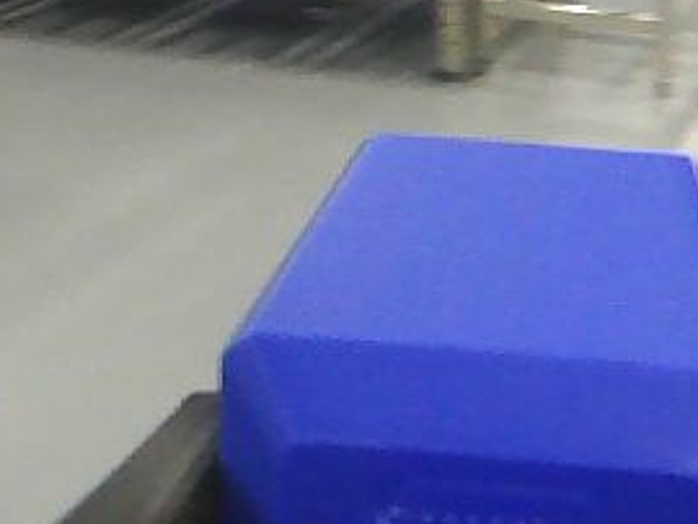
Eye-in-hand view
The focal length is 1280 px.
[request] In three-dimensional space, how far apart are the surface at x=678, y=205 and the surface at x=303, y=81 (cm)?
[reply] That's roughly 311.4 centimetres.
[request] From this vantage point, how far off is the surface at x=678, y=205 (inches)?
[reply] 5.1 inches.
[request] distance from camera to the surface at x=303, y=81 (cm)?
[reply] 320.8 centimetres or so.
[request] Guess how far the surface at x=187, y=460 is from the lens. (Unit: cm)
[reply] The surface at x=187, y=460 sits about 10.4 centimetres away.
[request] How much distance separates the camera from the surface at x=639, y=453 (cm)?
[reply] I'd estimate 9.2 centimetres.
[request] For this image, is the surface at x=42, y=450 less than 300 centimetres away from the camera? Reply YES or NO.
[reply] YES
